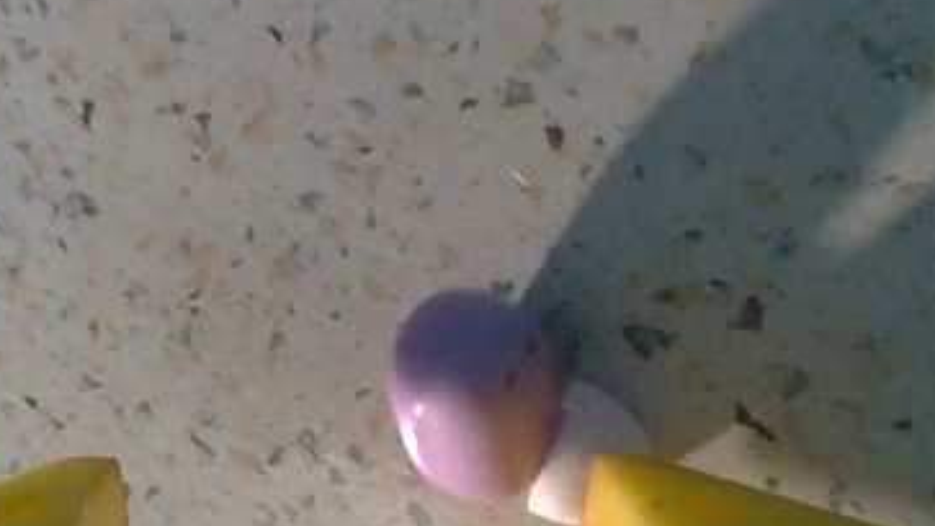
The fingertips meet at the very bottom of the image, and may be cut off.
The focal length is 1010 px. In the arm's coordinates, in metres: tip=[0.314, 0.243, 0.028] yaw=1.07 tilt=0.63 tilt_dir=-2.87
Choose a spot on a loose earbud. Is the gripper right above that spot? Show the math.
Loose earbud: pixel (472, 390)
Going straight down, the gripper lands at: (425, 453)
Gap right in the image ≈ 0.009 m
Gap up in the image ≈ 0.011 m
Image right, in the arm's axes = (cos(yaw), sin(yaw)) = (cos(1.07), sin(1.07)) = (0.480, 0.877)
Image up, in the arm's axes = (-sin(yaw), cos(yaw)) = (-0.877, 0.480)
Move = gap right × image right + gap up × image up = 0.009 × (0.480, 0.877) + 0.011 × (-0.877, 0.480) = (-0.005, 0.013) m
New position = tip + move = (0.314, 0.243) + (-0.005, 0.013) = (0.309, 0.256) m
Length of the move = √((-0.005)² + 0.013²) = 0.014 m
Lined up (within 0.02 m)? 0.014 < 0.02, so yes
